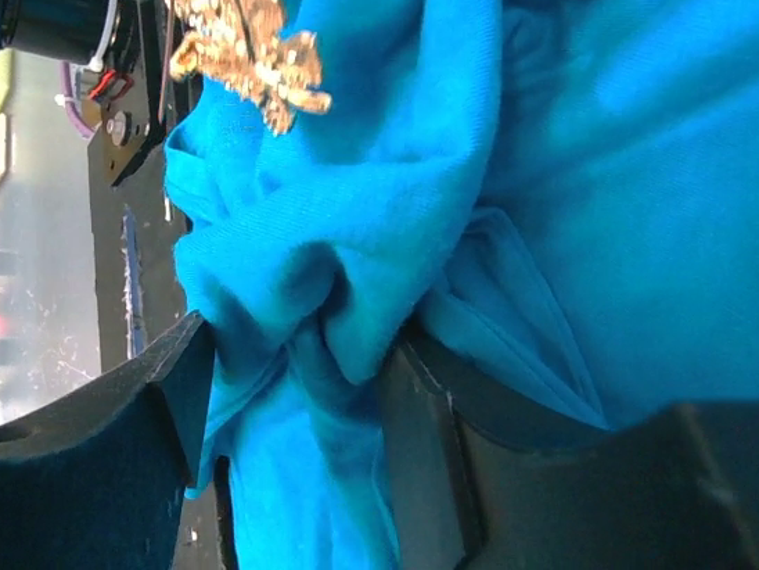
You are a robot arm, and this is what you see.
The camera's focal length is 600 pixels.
How far is the garment at (583, 180) from my fingertips (millimeters)? A rough figure will do.

77mm.

Straight-line distance, gripper fingertips to the small gold brooch (millimeters)? A rough figure will do.

85mm.

